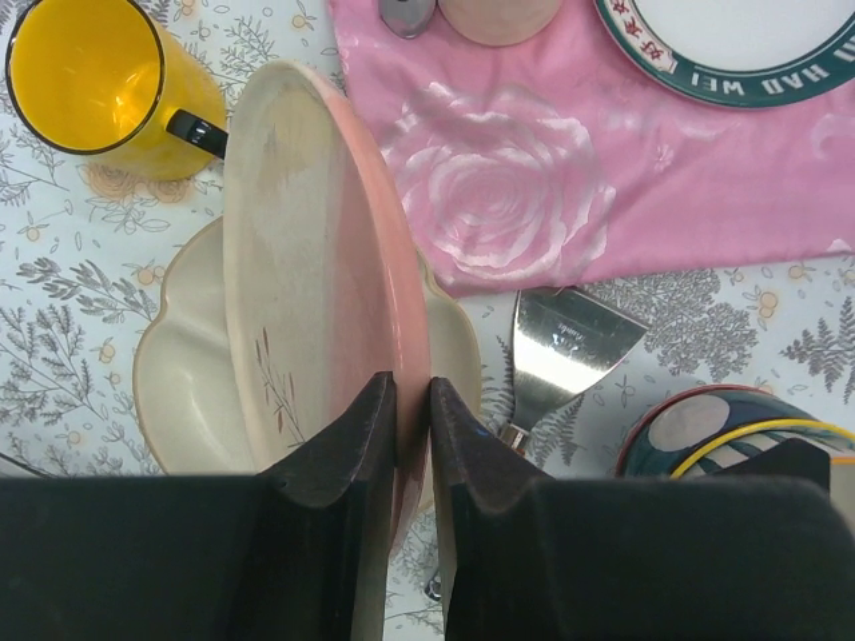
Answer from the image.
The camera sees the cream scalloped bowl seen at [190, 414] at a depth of 13 in.
